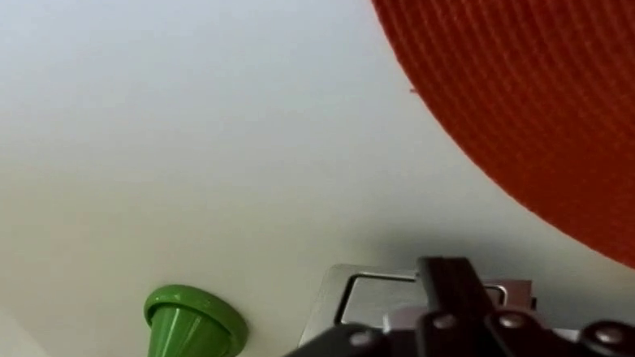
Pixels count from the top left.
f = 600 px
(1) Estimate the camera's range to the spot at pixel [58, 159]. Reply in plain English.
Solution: The camera is 31.8 cm from the spot at pixel [58, 159].
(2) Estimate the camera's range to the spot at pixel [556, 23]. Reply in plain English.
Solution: The camera is 18.8 cm from the spot at pixel [556, 23].
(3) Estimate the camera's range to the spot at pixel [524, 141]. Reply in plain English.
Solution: The camera is 21.9 cm from the spot at pixel [524, 141].
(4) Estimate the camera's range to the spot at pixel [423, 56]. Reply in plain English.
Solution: The camera is 20.9 cm from the spot at pixel [423, 56].
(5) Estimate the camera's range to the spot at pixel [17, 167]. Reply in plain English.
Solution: The camera is 33.6 cm from the spot at pixel [17, 167].
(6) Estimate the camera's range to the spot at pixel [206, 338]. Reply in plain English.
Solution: The camera is 36.4 cm from the spot at pixel [206, 338].
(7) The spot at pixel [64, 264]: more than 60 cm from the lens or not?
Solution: no
